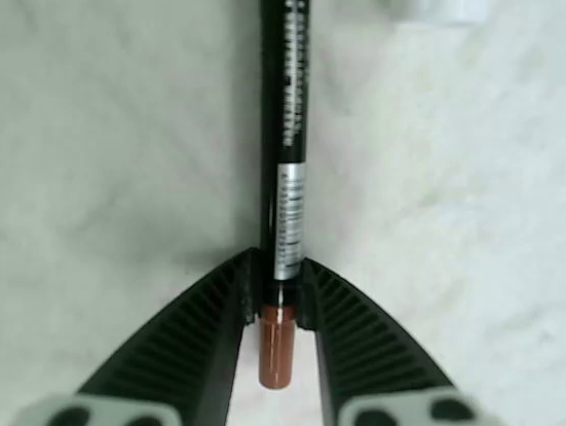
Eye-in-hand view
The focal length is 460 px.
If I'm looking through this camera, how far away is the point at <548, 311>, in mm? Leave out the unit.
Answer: 135
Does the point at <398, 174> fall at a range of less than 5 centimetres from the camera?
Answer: no
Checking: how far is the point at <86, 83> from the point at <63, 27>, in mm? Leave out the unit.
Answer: 13
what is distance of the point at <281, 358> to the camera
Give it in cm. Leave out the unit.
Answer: 12.7
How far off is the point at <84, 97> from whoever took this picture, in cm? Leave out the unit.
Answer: 11.0
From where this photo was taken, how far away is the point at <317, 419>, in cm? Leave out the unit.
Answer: 14.5
